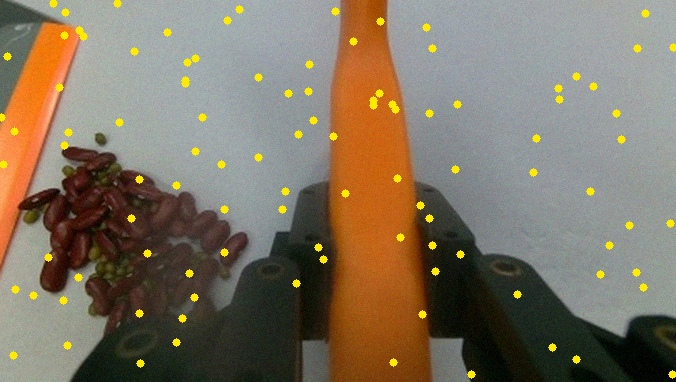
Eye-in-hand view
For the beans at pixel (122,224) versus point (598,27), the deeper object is point (598,27).
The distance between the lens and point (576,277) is 15.6 centimeters.
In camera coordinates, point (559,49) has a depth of 21.2 centimeters.
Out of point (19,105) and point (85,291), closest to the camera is point (85,291).
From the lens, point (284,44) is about 20.1 centimeters away.
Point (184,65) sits 19.1 centimeters from the camera.
